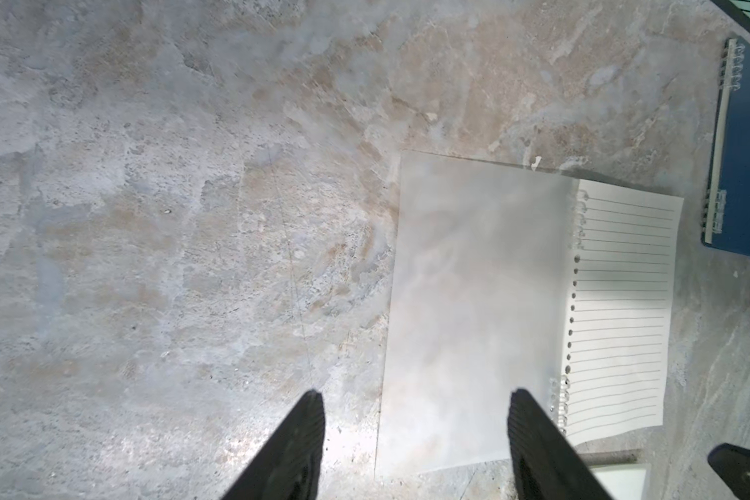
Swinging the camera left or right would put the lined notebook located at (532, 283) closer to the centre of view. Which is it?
right
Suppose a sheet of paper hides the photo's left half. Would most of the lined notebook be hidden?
no
